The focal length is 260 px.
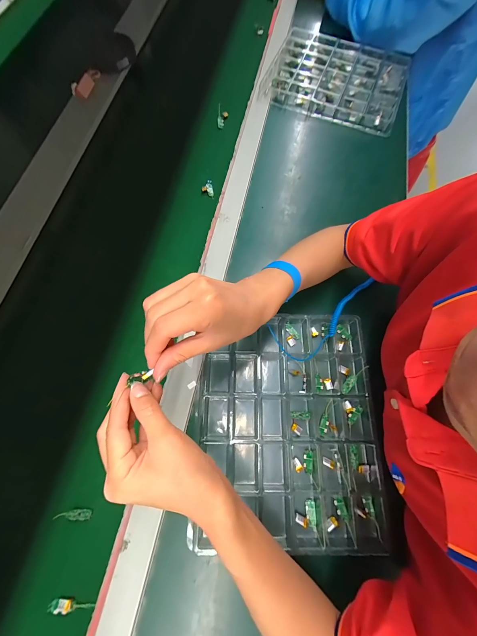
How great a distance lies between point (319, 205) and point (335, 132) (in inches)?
7.75

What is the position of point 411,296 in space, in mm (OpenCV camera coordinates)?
(189, -24, 284)

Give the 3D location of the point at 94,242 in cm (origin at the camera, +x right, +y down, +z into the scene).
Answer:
(-42.2, -22.3, 78.7)

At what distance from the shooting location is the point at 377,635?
0.683 ft

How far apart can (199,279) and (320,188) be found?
41.9cm

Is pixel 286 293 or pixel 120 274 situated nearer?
pixel 286 293

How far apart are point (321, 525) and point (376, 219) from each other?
38.1 cm

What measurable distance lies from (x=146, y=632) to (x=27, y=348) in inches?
30.67

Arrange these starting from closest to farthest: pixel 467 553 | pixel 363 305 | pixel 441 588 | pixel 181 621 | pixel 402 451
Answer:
pixel 467 553
pixel 441 588
pixel 402 451
pixel 181 621
pixel 363 305

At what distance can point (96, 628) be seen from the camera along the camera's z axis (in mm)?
302

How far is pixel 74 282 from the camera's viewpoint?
0.84 metres

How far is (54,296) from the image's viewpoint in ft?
2.72

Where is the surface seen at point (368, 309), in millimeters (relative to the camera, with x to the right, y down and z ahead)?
(228, -14, 459)

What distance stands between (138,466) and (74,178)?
0.70 m

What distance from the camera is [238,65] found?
88.6 cm

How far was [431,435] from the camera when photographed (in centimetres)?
21.2

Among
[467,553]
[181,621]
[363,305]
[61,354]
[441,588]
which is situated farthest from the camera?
[61,354]

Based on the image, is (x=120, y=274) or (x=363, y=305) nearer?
(x=363, y=305)

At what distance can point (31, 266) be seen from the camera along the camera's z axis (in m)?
0.76

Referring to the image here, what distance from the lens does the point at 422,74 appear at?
2.131 feet

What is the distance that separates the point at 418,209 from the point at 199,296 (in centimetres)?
24.8

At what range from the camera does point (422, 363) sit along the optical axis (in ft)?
0.75

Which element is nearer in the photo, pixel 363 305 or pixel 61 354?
pixel 363 305
